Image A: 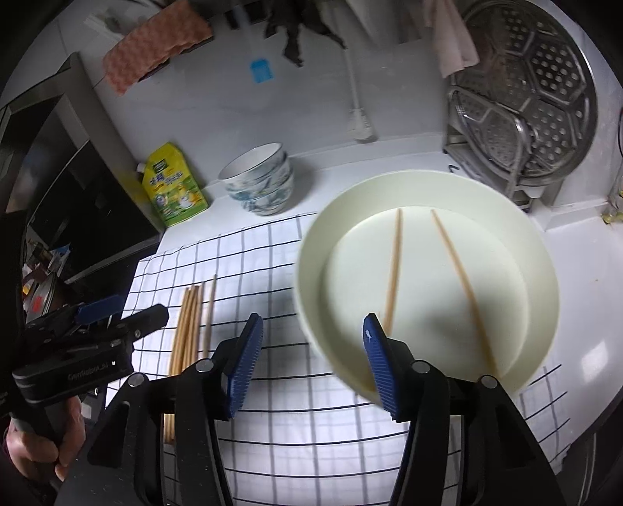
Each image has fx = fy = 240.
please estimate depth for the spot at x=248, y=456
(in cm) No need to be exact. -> 20
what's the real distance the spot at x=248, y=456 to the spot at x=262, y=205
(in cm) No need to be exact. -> 36
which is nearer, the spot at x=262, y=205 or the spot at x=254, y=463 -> spot at x=254, y=463
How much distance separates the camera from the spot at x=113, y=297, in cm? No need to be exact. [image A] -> 18
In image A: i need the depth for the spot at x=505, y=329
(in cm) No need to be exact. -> 19
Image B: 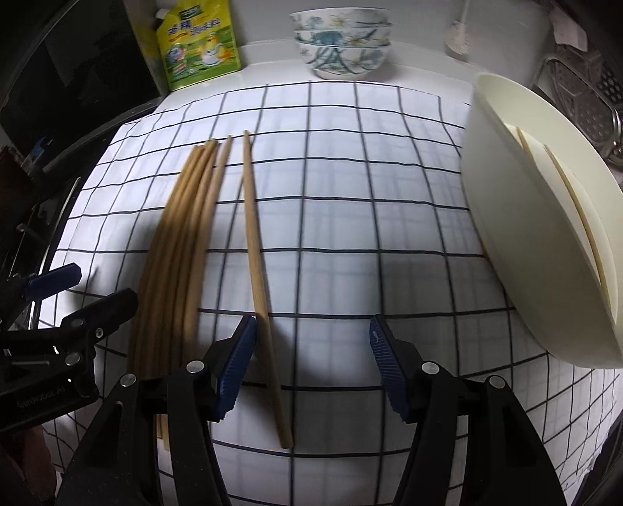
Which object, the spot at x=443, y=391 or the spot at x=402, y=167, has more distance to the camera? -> spot at x=402, y=167
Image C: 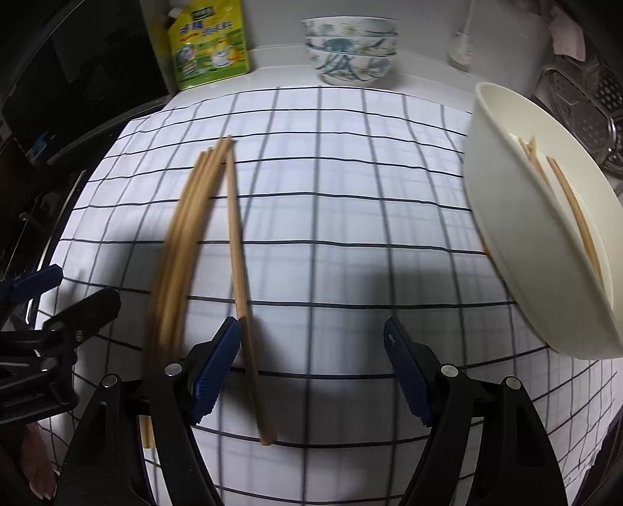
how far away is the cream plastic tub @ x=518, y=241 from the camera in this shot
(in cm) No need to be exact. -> 10
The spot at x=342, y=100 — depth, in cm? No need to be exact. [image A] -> 37
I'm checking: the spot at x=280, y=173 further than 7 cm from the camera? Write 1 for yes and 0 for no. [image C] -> 1
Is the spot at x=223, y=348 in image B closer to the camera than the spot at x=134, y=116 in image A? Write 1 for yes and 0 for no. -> 1
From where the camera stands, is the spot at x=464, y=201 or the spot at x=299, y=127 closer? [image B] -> spot at x=464, y=201
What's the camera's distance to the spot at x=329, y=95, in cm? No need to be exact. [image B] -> 20
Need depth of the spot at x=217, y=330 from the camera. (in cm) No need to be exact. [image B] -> 13
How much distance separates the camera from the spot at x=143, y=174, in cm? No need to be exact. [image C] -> 18
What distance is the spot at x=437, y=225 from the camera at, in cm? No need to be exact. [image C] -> 16
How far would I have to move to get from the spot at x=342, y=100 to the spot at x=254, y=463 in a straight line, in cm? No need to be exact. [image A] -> 57
